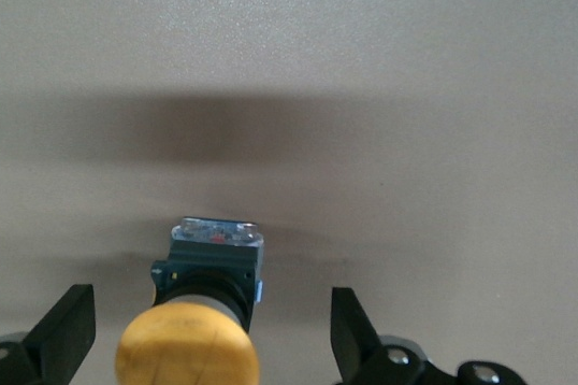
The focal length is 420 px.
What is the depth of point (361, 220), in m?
0.182
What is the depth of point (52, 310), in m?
0.129
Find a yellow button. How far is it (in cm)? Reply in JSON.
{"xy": [185, 353], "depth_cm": 10.6}
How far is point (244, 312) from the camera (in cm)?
13.3
